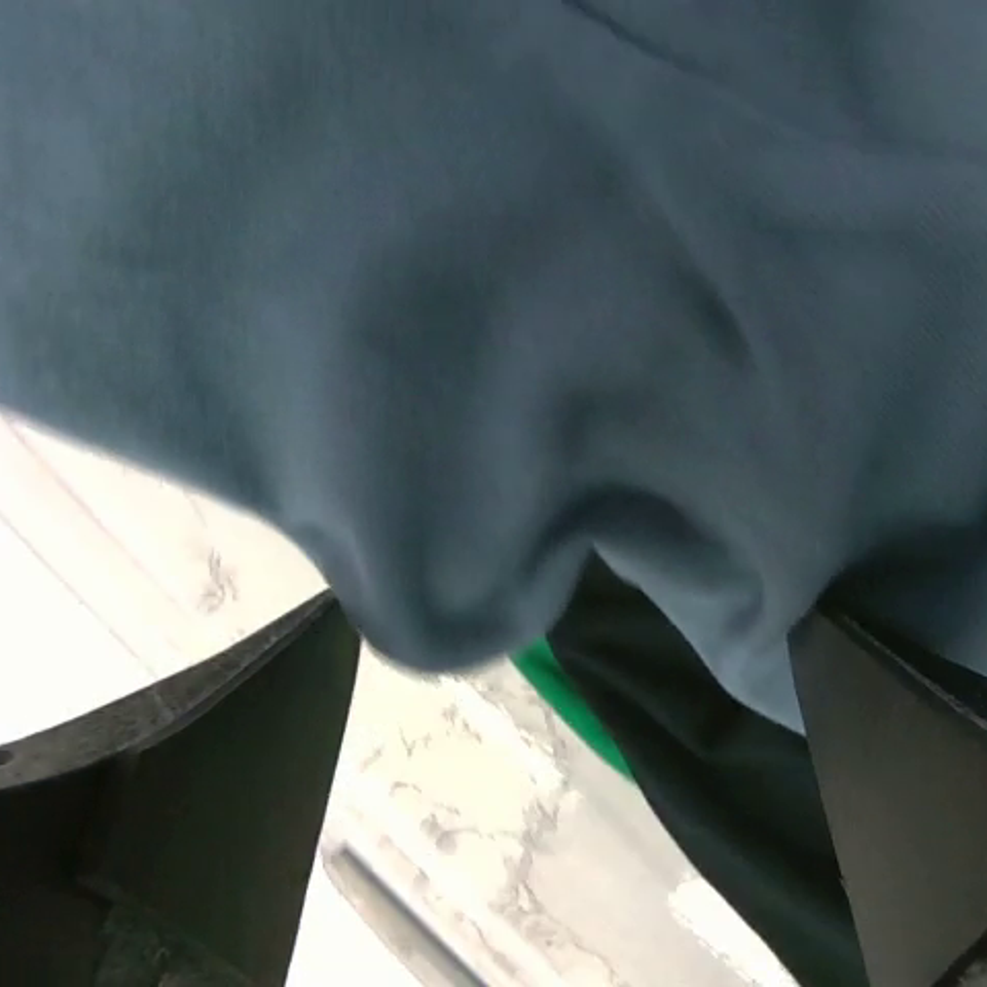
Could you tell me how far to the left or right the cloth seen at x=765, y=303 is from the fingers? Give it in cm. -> Right 2.5 centimetres.
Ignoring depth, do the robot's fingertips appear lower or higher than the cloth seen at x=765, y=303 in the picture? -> Lower.
